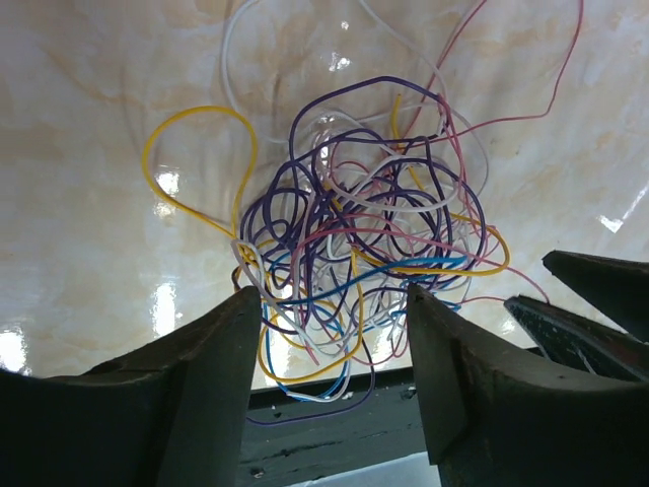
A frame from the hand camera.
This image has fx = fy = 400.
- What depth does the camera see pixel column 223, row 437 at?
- Pixel column 223, row 437 has a depth from the camera of 3.9 inches.
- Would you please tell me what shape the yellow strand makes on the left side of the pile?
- It makes a rounded, teardrop-like loop.
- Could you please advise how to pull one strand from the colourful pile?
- Gently and slowly, avoiding snags.
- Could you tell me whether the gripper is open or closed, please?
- The gripper is open, with a clear gap between its two fingers.
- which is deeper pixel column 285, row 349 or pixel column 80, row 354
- Looking at pixel column 285, row 349 and pixel column 80, row 354, the one further back is pixel column 285, row 349.
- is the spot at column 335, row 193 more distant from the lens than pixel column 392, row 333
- no
